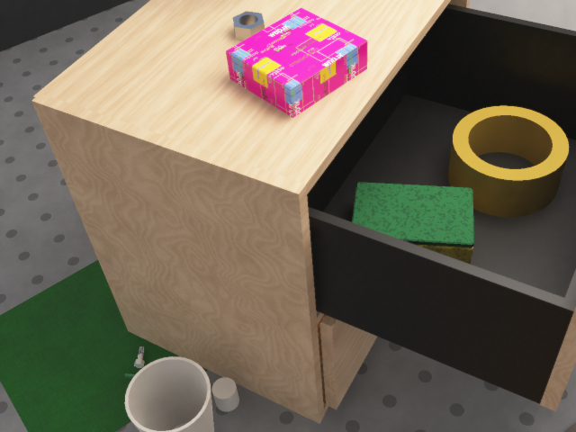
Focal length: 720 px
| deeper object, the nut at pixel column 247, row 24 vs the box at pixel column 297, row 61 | the nut |
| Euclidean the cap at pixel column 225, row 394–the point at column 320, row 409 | 9.8 centimeters |
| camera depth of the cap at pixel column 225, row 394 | 73.3 centimeters |
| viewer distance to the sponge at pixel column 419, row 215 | 63.9 centimeters |
